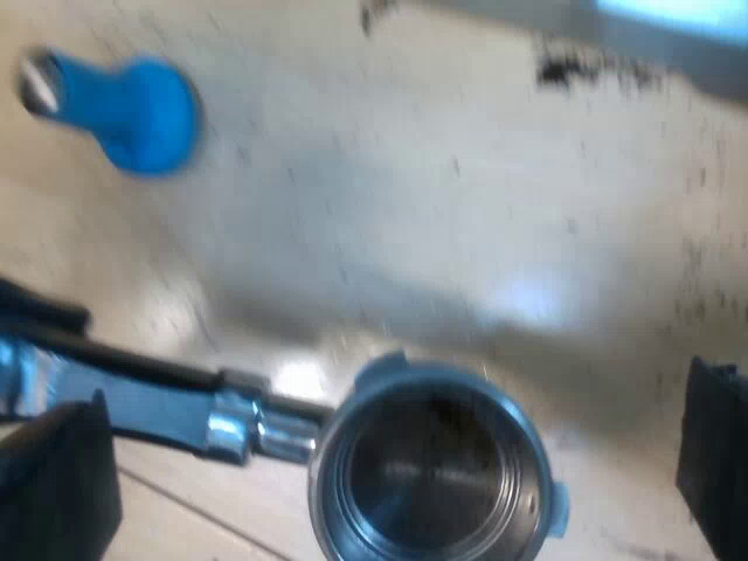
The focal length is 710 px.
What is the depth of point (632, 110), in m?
0.276
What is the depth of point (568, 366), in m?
0.283
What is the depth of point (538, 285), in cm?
28.6
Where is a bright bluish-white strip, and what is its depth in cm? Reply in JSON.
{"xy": [665, 19], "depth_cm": 27.1}
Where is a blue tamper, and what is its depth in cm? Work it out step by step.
Pixel: (142, 110)
Edge pixels: (23, 107), (203, 121)
Size in pixels = sqrt((203 - 23)^2 + (121 - 107)^2) = 181 px
True size ≈ 7.6 cm
Depth = focal length * true size / size in pixels = 710 * 7.6 / 181 = 29.8 cm
